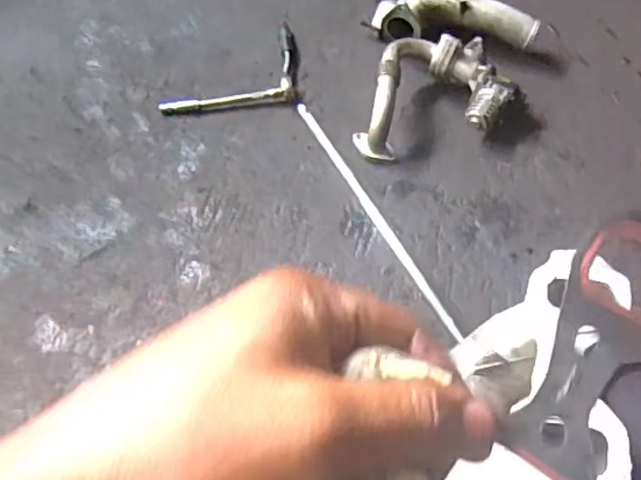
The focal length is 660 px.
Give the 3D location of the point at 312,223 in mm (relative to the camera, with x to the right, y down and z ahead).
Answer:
(-10, -26, 1014)

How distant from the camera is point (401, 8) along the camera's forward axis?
3.691 ft

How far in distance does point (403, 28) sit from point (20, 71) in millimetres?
676

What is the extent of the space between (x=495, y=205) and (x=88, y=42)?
2.627ft

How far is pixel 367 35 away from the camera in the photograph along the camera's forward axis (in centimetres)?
124.9

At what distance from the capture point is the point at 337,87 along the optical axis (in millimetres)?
1156

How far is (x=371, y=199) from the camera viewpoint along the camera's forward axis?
1019 mm

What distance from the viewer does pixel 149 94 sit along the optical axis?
1167 millimetres

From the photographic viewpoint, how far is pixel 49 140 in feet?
3.692

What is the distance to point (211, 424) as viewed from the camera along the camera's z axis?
0.190 m

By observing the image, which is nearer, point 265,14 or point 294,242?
point 294,242

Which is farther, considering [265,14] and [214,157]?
[265,14]

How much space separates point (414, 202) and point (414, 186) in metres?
0.033

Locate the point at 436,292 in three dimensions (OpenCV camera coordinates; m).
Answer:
(0.165, 0.073, 0.923)

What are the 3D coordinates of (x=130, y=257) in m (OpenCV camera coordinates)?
(-0.265, 0.023, 0.988)

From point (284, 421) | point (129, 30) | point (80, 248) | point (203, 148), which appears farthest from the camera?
point (129, 30)

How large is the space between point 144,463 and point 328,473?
0.164ft

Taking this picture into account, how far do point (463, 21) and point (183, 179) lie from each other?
0.559m

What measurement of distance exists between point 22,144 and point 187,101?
0.871 feet

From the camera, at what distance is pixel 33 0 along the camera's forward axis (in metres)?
1.318

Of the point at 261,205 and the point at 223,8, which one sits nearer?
the point at 261,205

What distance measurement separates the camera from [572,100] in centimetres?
110.1

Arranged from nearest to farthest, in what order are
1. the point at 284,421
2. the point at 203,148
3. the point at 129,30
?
the point at 284,421, the point at 203,148, the point at 129,30
